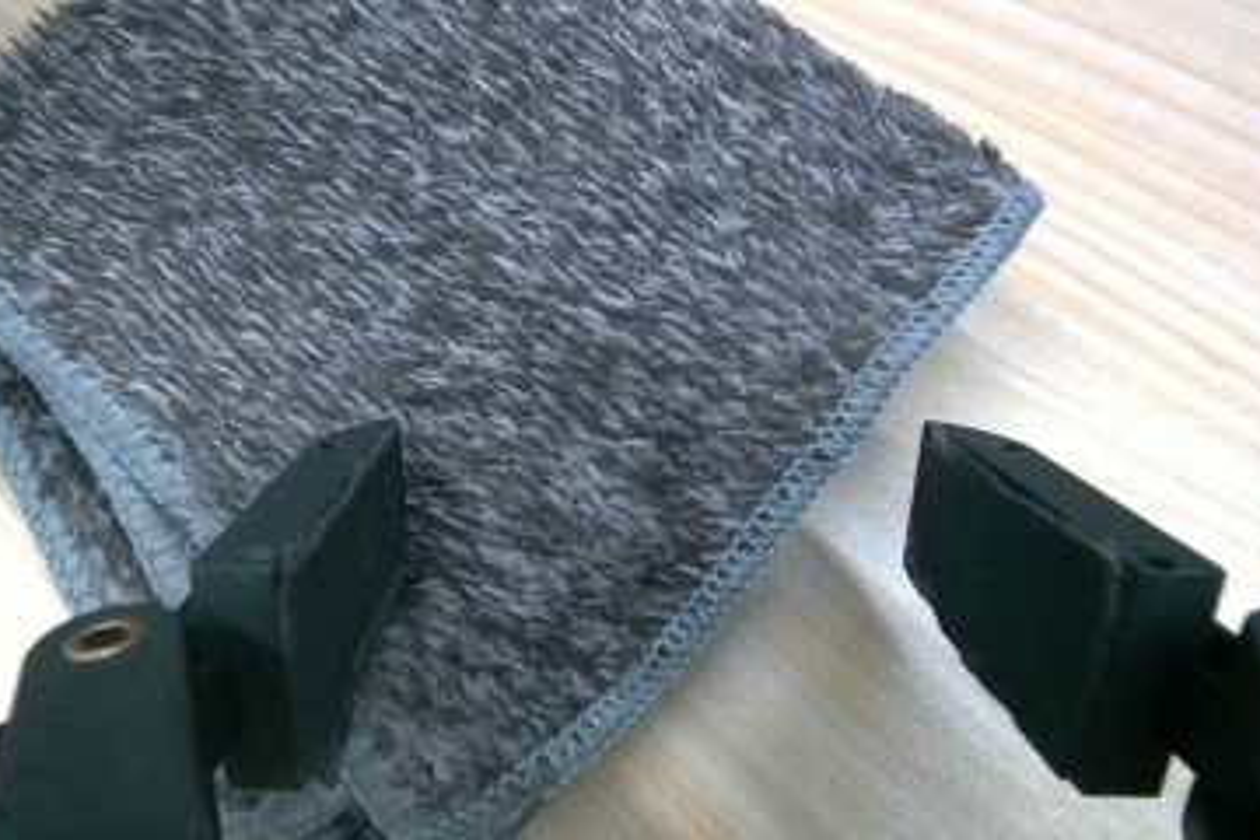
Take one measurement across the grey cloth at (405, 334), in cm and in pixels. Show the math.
Physical size ≈ 12.3 cm
Edges: (57, 577), (816, 50)
Apparent size = √((816 - 57)² + (577 - 50)²) = 924 px
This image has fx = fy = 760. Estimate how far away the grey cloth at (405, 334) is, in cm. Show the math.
Depth = focal length · physical size / apparent size = 760 · 12.3 / 924 = 10.1 cm
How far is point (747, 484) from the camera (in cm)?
9.5
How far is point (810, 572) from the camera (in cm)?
11.4
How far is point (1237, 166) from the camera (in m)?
0.152
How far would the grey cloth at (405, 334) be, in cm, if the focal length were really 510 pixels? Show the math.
Depth = focal length · physical size / apparent size = 510 · 12.3 / 924 = 6.8 cm
